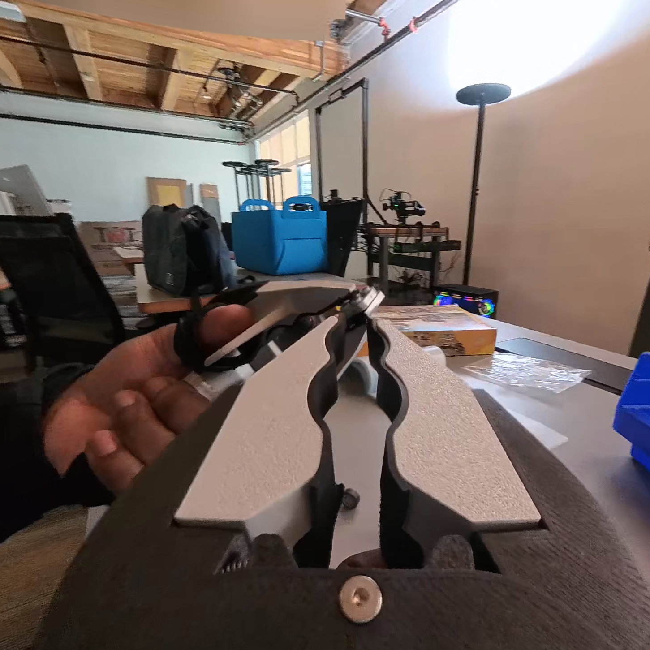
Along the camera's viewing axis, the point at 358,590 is 5 cm out.
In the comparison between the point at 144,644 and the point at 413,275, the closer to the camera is the point at 144,644.
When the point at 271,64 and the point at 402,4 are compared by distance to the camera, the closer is the point at 402,4.
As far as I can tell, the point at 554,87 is 255 cm from the camera.
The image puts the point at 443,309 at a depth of 71 cm.
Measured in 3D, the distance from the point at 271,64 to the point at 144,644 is 560 cm.
